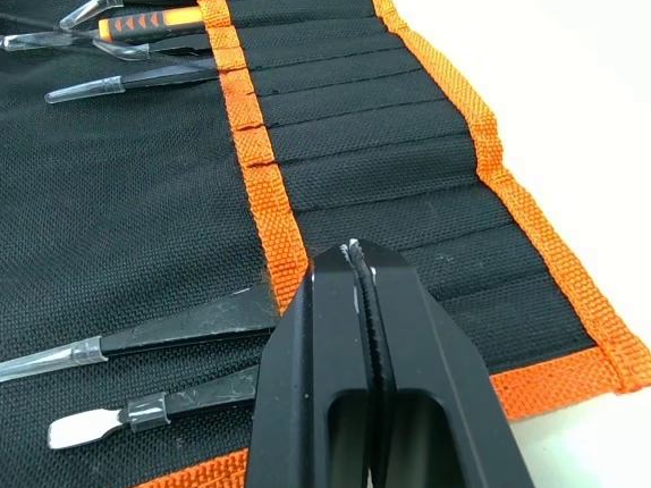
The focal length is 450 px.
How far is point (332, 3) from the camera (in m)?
0.179
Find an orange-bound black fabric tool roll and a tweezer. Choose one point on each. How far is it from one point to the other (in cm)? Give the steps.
Orange-bound black fabric tool roll: pixel (101, 215), depth: about 11.8 cm
Tweezer: pixel (197, 70), depth: about 15.4 cm
Difference across the image: about 5.4 cm
Depth difference = 15.4 - 11.8 = 3.6 cm
Distance = sqrt(difference across the image^2 + depth difference^2) = sqrt(5.4^2 + 3.6^2) = 6.5 cm
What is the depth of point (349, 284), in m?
0.076
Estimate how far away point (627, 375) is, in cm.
9.4
